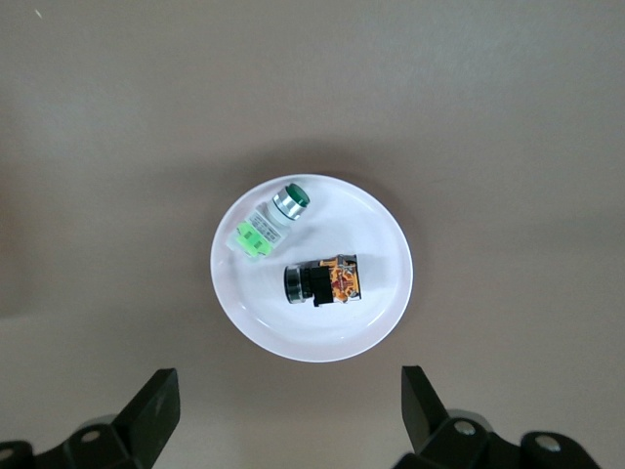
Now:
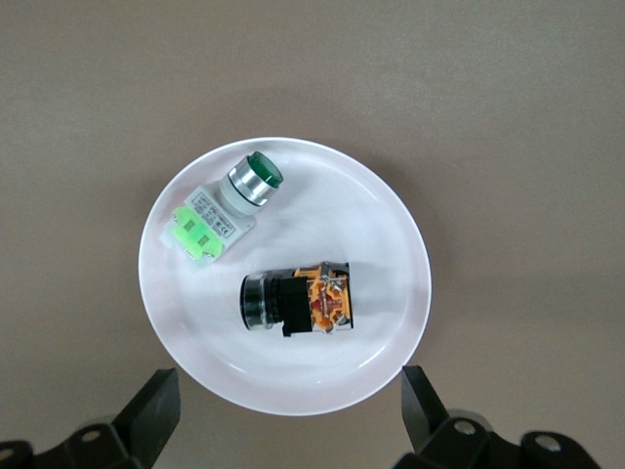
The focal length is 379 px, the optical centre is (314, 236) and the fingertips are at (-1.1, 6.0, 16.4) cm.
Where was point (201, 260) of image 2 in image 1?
[256, 257]
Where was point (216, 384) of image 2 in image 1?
[265, 342]
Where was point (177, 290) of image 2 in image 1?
[236, 278]
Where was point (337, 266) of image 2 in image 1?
[348, 257]
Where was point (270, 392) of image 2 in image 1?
[304, 346]
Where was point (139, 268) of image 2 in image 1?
[210, 264]
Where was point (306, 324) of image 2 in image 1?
[329, 298]
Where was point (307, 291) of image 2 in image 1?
[329, 275]
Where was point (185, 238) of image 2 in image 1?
[245, 243]
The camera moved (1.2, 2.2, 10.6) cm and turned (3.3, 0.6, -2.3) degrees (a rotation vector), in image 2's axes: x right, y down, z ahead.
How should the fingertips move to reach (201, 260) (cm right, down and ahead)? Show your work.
In image 1: (256, 257)
Lens distortion: small
With the camera's turn undone = (256, 257) rotated by (-3.3, -0.6, 2.3) degrees = (250, 277)
Parallax in x = 250 - 201 = 49 px
Pixels from centre = 250 - 314 = -64 px
Depth = (focal length · move right - pixels from centre · move ahead) / parallax = (379 · 1.2 - (-64) · 10.6) / 49 = (454.8 - (-678.4)) / 49 = 1133.2 / 49 = 23.1 cm
Right of the camera = (x - centre x) · depth / focal length = (201 - 314) · 23.1 / 379 = -6.9 cm
Down from the camera = (y - centre y) · depth / focal length = (260 - 236) · 23.1 / 379 = 1.5 cm
From the fingertips = (right, down, depth) - fingertips = (-6.9, 1.5, 23.1) - (-1.1, 6.0, 16.4) = (-5.8, -4.5, 6.7) cm
Between the fingers? no
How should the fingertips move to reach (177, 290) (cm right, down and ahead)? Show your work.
In image 1: (236, 278)
Lens distortion: small
With the camera's turn undone = (236, 278) rotated by (-3.3, -0.6, 2.3) degrees = (229, 297)
Parallax in x = 229 - 177 = 52 px
Pixels from centre = 229 - 314 = -85 px
Depth = (focal length · move right - pixels from centre · move ahead) / parallax = (379 · 1.2 - (-85) · 10.6) / 52 = (454.8 - (-901)) / 52 = 1355.8 / 52 = 26.1 cm
Right of the camera = (x - centre x) · depth / focal length = (177 - 314) · 26.1 / 379 = -9.4 cm
Down from the camera = (y - centre y) · depth / focal length = (290 - 236) · 26.1 / 379 = 3.7 cm
From the fingertips = (right, down, depth) - fingertips = (-9.4, 3.7, 26.1) - (-1.1, 6.0, 16.4) = (-8.3, -2.3, 9.7) cm
Between the fingers? no
